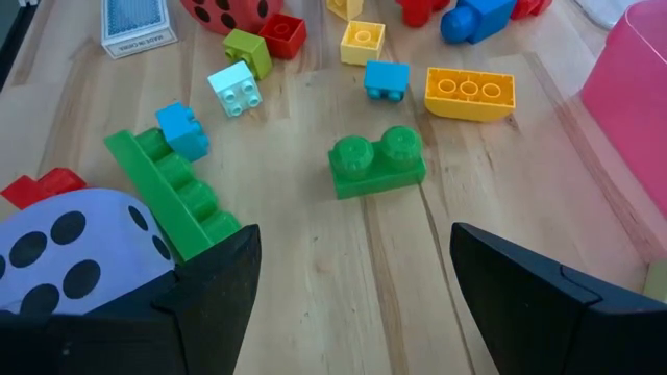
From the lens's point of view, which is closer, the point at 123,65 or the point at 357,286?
the point at 357,286

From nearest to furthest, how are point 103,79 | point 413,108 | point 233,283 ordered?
1. point 233,283
2. point 413,108
3. point 103,79

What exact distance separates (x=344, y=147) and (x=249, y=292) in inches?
5.49

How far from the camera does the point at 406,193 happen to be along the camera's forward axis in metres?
0.241

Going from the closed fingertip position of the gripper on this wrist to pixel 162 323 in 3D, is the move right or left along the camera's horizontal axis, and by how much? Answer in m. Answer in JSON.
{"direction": "left", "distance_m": 0.038}

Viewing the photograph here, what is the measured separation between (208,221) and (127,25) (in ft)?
0.789

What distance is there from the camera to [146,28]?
1.053 ft

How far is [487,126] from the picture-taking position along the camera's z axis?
0.857ft

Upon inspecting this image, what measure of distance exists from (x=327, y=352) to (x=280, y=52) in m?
0.245

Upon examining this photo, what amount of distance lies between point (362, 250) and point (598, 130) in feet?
0.659

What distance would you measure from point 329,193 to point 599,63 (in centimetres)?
21.2

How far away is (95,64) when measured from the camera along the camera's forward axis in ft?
1.087

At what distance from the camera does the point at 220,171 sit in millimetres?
262

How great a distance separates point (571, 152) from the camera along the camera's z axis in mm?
245

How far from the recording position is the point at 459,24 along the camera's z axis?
282 millimetres

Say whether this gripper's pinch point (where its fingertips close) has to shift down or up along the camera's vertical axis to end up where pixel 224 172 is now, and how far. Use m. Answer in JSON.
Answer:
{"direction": "up", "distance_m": 0.030}

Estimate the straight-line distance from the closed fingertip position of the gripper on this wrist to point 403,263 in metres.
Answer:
0.119

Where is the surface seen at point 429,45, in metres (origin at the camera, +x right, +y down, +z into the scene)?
(0.088, -0.129, 0.306)

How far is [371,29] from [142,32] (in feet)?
0.712

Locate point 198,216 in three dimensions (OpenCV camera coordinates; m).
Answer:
(-0.088, 0.019, 0.224)

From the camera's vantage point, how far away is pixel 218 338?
0.074 m

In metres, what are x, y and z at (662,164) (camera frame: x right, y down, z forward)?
(0.206, -0.015, 0.210)

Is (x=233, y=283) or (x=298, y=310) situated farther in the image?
(x=298, y=310)

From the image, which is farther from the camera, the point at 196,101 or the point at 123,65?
the point at 123,65

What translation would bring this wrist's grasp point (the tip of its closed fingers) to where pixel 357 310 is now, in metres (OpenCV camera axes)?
(0.005, 0.057, 0.099)

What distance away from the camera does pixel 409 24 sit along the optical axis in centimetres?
31.7

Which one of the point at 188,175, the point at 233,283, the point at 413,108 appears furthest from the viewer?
the point at 413,108
